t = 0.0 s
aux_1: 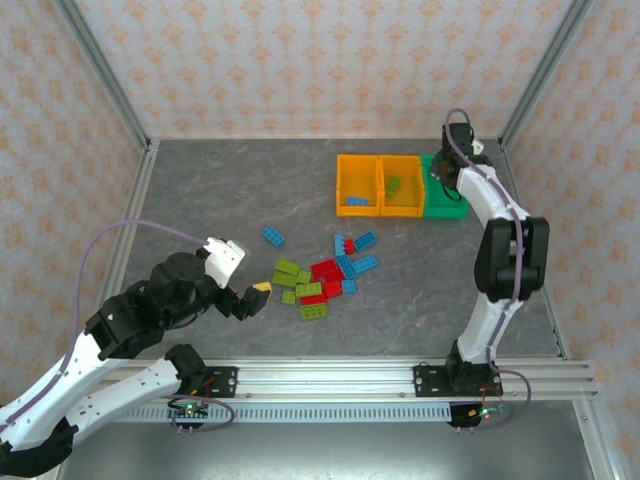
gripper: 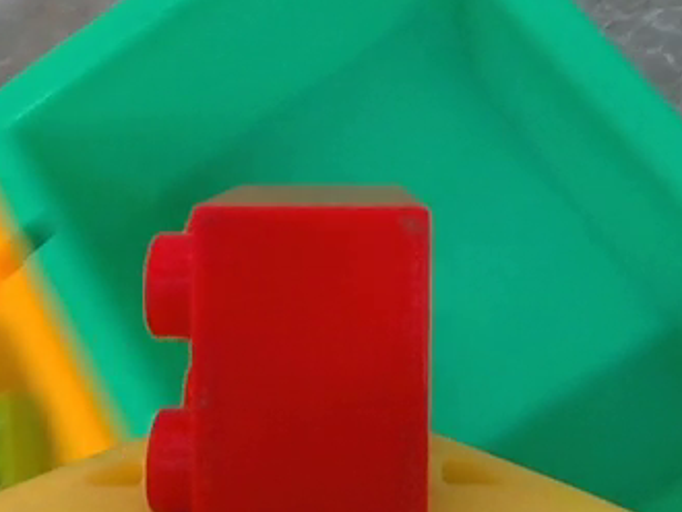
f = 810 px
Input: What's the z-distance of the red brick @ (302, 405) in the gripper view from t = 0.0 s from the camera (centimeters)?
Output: 6.3
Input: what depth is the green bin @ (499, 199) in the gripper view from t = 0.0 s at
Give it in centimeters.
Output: 22.6
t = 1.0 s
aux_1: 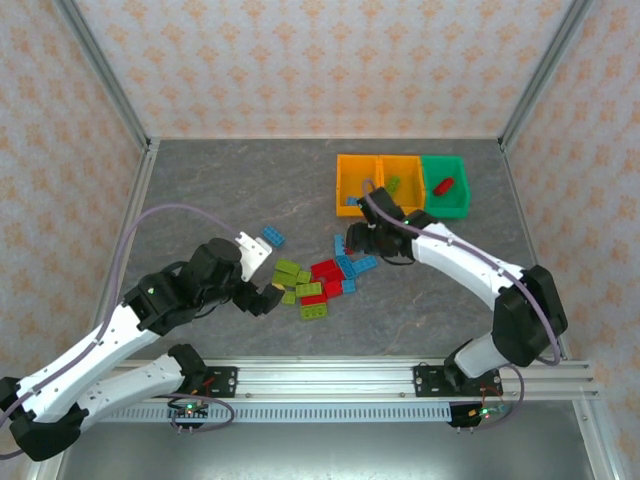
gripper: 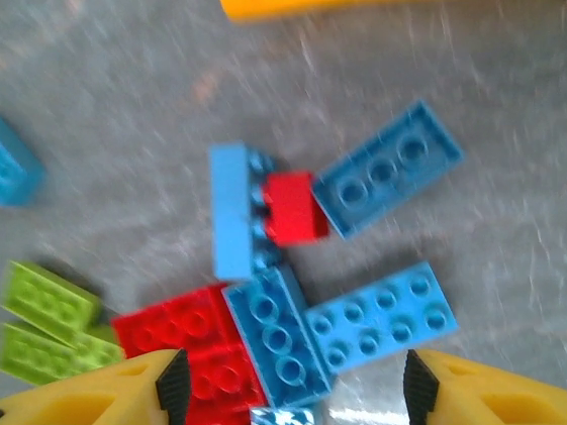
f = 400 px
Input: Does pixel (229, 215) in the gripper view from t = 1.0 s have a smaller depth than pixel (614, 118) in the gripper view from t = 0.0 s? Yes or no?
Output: no
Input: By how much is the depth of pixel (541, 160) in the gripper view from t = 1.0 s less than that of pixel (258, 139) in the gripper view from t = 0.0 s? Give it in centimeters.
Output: 6.4
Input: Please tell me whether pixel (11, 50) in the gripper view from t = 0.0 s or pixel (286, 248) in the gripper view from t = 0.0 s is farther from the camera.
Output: pixel (11, 50) in the gripper view from t = 0.0 s
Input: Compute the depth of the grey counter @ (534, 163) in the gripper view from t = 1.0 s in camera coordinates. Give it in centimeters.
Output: 17.6
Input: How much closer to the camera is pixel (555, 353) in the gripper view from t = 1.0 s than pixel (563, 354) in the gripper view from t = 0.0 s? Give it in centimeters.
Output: 4.6
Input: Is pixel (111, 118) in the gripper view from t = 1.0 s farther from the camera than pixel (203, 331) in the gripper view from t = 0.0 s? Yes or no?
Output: yes
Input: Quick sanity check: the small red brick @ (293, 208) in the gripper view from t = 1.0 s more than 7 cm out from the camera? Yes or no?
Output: yes
